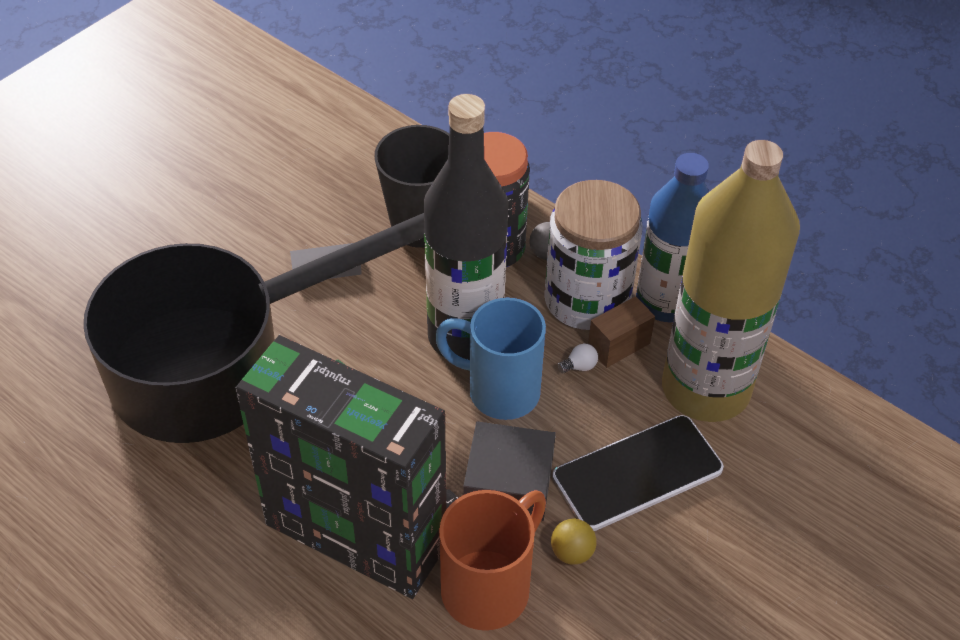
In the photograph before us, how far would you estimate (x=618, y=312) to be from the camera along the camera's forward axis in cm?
129.0

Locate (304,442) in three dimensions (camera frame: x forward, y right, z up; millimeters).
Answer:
(1030, -137, -96)

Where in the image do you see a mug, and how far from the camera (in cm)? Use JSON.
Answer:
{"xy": [488, 545], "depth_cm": 115.8}

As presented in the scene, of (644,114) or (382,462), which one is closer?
(382,462)

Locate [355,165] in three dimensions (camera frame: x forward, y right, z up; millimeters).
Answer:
(1476, -139, 173)

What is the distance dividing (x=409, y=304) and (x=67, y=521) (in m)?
0.394

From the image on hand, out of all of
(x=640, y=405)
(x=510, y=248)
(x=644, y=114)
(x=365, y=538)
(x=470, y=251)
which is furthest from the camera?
(x=644, y=114)

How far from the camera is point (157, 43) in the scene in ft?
5.266

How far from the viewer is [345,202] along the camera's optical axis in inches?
56.68

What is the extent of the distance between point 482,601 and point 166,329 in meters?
0.453

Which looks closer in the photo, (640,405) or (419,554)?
(419,554)

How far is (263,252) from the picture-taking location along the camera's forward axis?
4.566ft

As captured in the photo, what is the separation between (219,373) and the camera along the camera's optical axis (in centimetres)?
117.4

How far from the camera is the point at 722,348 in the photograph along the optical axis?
1174 millimetres

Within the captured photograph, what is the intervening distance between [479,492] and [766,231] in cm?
31.8

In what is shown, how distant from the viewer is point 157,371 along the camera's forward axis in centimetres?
128.6

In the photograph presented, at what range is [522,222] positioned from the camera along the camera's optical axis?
4.401ft

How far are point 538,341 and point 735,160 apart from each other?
129.4cm
